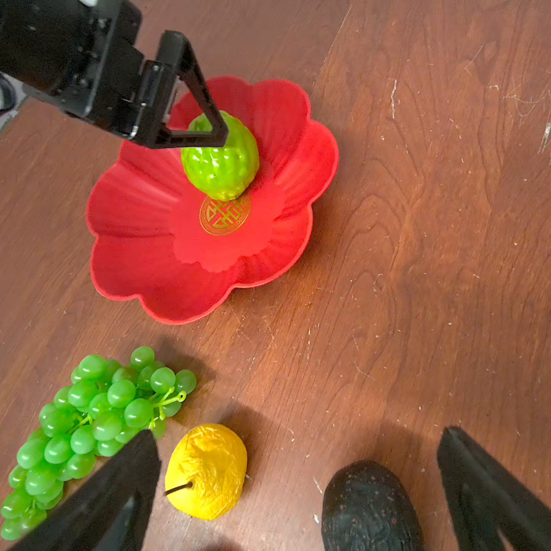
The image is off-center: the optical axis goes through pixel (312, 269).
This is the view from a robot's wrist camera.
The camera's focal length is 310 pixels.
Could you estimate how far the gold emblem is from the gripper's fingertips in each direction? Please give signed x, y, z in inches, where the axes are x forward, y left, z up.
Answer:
[9.4, 3.1, 4.0]
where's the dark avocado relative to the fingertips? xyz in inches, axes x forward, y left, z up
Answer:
[2.8, -1.5, -2.7]
